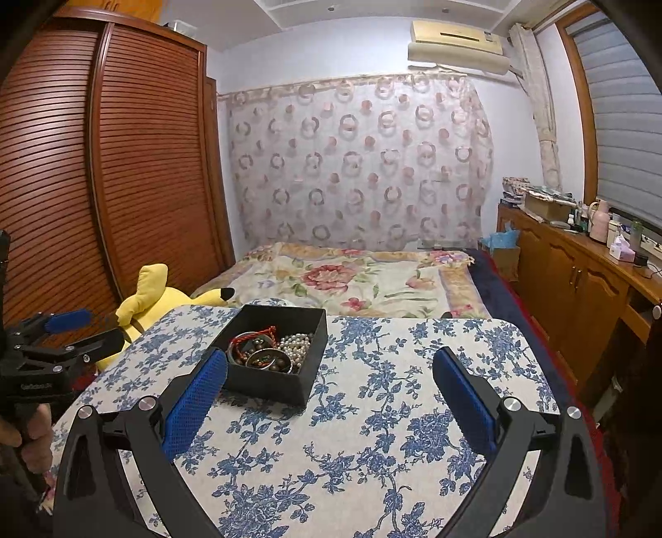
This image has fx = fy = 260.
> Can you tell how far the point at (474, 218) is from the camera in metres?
1.89 m.
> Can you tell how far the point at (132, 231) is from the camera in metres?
0.78 m.
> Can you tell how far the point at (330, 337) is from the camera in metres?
0.38 m.
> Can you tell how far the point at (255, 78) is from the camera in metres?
1.74 m.
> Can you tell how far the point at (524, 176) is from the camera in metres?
1.64 m.
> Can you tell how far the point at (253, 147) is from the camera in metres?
2.02 m.
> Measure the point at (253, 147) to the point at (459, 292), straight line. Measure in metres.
2.04 m.
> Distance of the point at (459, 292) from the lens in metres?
1.01 m.
